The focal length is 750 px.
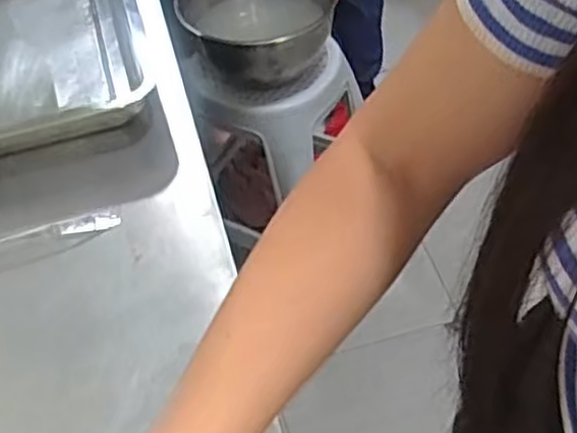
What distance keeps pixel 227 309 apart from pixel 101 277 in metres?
0.277

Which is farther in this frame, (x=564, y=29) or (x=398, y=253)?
(x=398, y=253)

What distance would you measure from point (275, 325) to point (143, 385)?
0.736ft

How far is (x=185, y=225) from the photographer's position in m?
0.650

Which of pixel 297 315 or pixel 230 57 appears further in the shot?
pixel 230 57

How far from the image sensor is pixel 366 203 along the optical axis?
362 mm

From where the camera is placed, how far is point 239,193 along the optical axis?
1703 mm

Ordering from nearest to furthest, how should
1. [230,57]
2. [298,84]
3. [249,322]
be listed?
[249,322]
[230,57]
[298,84]

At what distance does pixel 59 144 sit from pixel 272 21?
0.725 m

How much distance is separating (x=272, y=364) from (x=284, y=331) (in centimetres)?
1.7

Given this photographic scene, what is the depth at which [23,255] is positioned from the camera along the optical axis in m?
0.635

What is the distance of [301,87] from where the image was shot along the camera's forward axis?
1296mm

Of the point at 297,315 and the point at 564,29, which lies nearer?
the point at 564,29

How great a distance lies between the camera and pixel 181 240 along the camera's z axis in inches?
25.17

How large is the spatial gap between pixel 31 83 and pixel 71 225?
0.301m

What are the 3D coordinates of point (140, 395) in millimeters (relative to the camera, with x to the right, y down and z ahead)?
(-107, 129, 546)

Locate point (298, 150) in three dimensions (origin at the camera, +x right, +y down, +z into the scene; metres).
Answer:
(0.018, -0.117, 1.312)

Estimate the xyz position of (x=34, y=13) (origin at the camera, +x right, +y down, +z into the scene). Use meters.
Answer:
(-0.317, -0.253, 0.937)

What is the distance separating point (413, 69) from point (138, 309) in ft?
1.125

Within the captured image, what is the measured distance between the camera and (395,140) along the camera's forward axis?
349 millimetres

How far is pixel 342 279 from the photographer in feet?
1.215

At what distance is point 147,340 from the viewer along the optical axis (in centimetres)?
57.6

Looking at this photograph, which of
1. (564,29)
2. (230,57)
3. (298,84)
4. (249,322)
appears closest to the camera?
(564,29)
